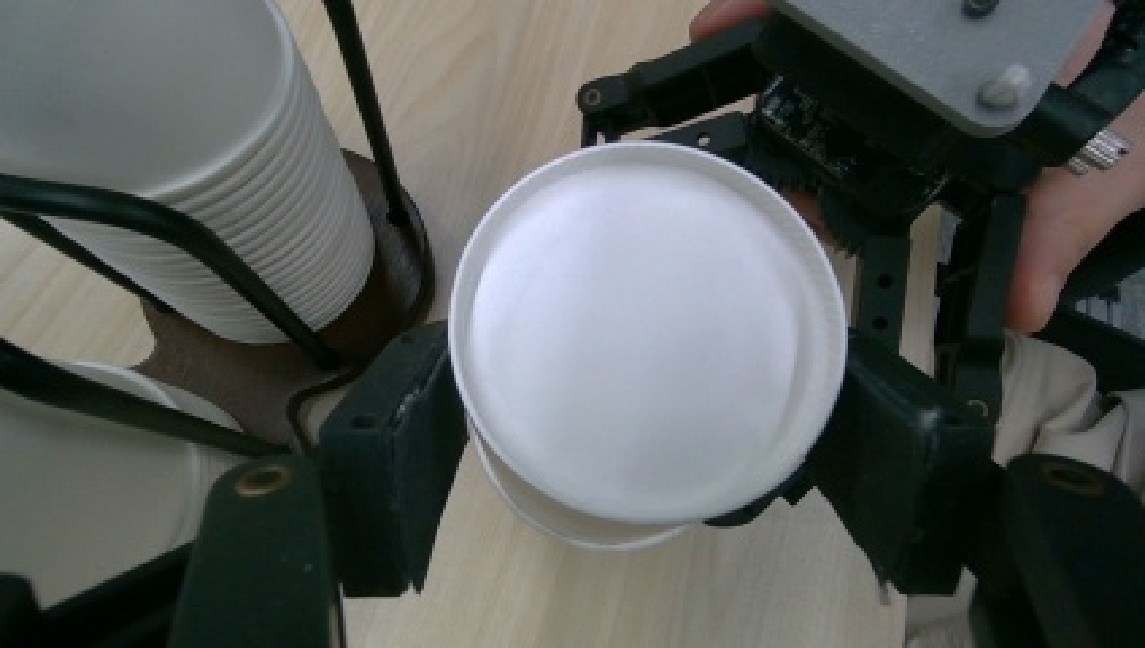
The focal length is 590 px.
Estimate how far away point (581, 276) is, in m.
0.083
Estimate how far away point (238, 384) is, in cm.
21.1
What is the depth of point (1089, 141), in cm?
9.8
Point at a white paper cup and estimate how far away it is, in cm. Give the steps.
Location: (649, 325)
Edges: (462, 397), (831, 274)
Size in pixels = sqrt((831 - 462)**2 + (397 - 274)**2) = 389 px
Actual size ~ 5.3 cm
Depth = focal length * actual size / size in pixels = 590 * 5.3 / 389 = 8.0 cm
